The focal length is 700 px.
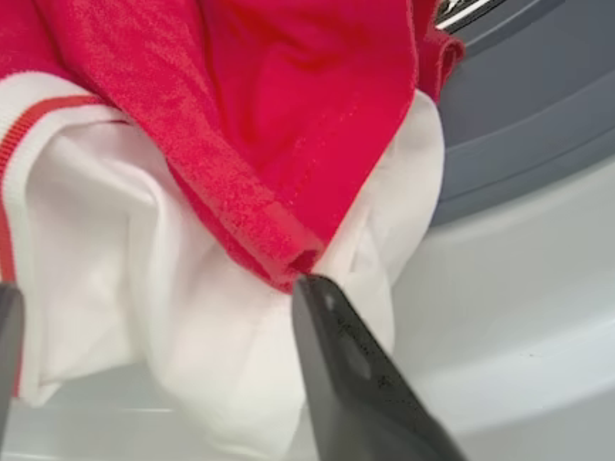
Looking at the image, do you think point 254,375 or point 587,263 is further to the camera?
point 587,263

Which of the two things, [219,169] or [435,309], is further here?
[435,309]

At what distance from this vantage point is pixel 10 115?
125 millimetres

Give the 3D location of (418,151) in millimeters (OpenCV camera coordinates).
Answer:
(26, -19, 177)

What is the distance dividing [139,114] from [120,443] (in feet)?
0.437

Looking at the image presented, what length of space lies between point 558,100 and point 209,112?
9.8 cm

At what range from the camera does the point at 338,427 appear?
8.2 cm

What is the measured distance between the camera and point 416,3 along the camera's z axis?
163mm

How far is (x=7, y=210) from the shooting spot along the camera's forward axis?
0.122m

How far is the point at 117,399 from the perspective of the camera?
0.226m

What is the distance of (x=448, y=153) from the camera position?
0.192m

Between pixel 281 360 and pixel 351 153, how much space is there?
0.151 feet

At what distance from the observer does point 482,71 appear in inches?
8.46

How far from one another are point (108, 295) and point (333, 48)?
0.242 feet

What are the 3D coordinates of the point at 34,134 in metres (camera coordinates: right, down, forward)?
(-0.051, -0.018, 0.124)

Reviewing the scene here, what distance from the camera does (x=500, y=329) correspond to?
0.808 ft

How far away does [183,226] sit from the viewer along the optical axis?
0.134 m

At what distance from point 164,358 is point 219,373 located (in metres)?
0.012

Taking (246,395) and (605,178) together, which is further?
(605,178)

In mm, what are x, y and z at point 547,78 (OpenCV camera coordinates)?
(64, -41, 201)

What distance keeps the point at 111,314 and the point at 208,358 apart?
2.2 cm
